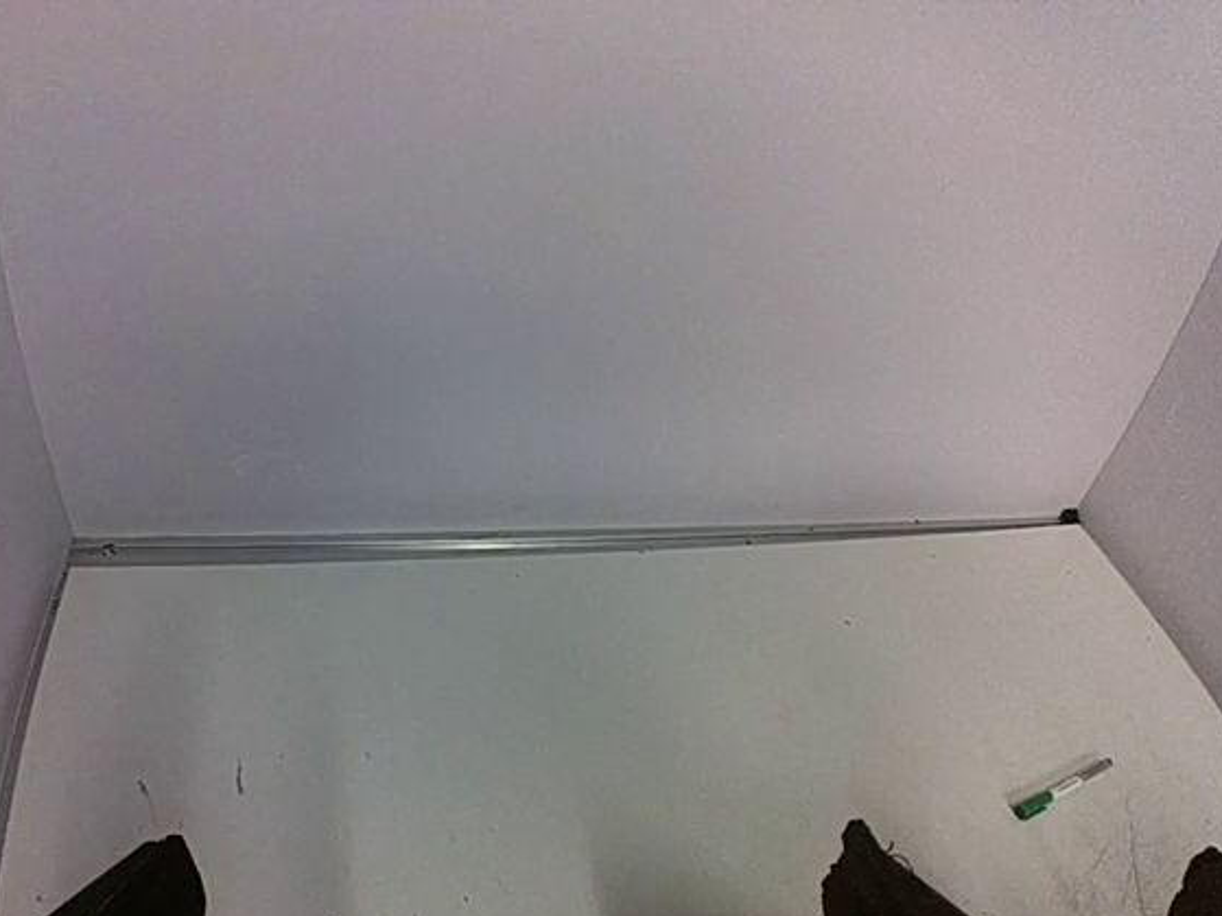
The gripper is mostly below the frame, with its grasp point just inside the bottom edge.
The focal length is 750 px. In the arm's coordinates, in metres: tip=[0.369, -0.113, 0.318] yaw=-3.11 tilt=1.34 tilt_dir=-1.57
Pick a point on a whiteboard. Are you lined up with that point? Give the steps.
Whiteboard: at (492, 799)
Where the gripper would land if it went straight down: below the image
Error right in the image ≈ 0.032 m
Error up in the image ≈ 0.191 m
Image right, in the arm's axes = (cos(yaw), sin(yaw)) = (cos(-3.11), sin(-3.11)) = (-1.000, -0.032)
Image up, in the arm's axes = (-sin(yaw), cos(yaw)) = (0.032, -1.000)
Move = error right · image right + error up · image up = 0.032 · (-1.000, -0.032) + 0.191 · (0.032, -1.000) = (-0.026, -0.192) m
Target = tip + move = (0.369, -0.113) + (-0.026, -0.192) = (0.343, -0.305) m
Distance to move = √((-0.026)² + (-0.192)²) = 0.194 m
Lined up (within 0.02 m)? 0.194 ≥ 0.02, so no
